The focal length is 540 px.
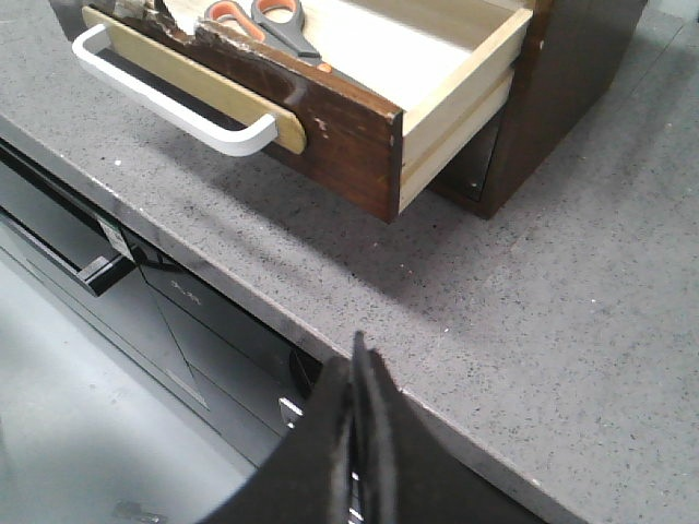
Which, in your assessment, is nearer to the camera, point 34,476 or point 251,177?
point 251,177

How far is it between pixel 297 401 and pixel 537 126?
38.8cm

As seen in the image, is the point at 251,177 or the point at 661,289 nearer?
the point at 661,289

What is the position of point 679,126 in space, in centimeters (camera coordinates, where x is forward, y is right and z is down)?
(53.1, 32.7, -12.1)

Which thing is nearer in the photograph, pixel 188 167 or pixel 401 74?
pixel 401 74

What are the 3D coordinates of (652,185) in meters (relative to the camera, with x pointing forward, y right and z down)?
(0.481, 0.272, -0.057)

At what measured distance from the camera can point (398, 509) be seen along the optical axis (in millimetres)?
63

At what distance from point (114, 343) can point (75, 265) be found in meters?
0.623

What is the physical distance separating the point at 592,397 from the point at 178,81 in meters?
0.337

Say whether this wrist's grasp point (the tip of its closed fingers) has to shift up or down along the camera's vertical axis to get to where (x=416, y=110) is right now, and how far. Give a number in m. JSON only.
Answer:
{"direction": "up", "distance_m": 0.102}

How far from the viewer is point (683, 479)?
1.058 ft

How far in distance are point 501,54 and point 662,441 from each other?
10.11 inches

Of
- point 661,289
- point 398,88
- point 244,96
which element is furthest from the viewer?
point 661,289

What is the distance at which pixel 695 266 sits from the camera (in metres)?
0.423

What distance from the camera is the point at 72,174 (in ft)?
1.696

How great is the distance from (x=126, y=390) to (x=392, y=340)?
110.2cm

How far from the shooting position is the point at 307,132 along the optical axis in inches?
11.75

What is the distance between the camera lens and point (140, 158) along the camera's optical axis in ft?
1.655

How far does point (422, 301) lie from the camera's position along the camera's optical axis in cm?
40.3

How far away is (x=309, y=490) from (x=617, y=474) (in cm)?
32.5

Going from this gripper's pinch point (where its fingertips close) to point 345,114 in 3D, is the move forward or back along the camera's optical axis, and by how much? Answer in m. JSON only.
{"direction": "forward", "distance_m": 0.148}

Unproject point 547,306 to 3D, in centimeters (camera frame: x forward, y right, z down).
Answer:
(40.0, 14.9, 4.2)

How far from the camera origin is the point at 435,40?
408mm

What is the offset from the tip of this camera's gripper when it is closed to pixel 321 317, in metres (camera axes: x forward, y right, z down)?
(0.281, -0.021, 0.018)

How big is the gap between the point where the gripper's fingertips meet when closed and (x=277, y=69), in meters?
0.209

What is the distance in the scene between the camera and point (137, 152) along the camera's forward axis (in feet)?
1.673

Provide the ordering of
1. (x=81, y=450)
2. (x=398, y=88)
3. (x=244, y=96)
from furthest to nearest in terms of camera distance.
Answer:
(x=81, y=450) → (x=398, y=88) → (x=244, y=96)
